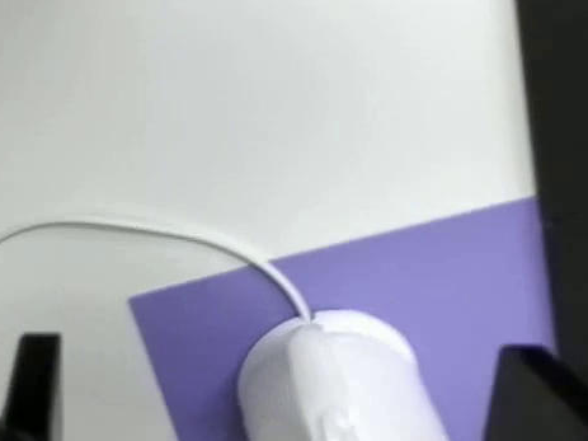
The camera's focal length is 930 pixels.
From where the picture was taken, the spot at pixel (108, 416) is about 733 mm away.
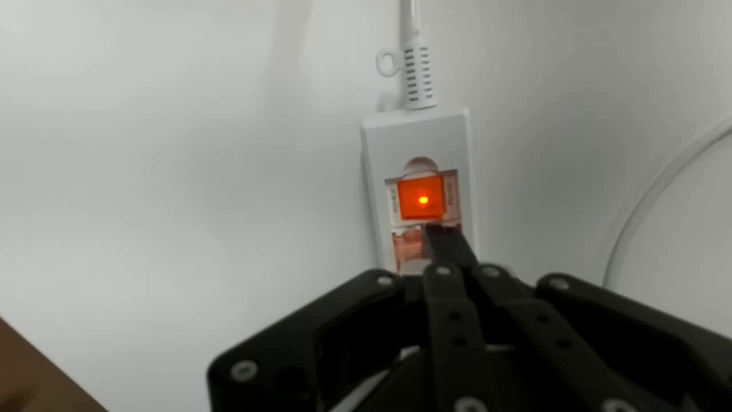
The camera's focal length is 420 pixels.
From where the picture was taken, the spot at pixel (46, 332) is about 279 mm away.
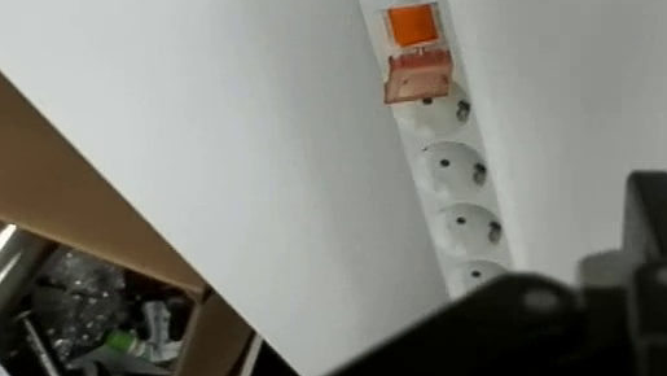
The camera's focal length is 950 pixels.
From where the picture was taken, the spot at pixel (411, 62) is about 496 mm away.
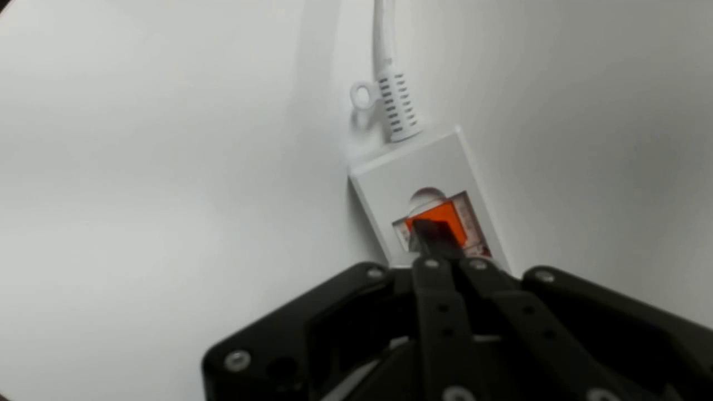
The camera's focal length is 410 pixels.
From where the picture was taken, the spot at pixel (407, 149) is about 189 mm away.
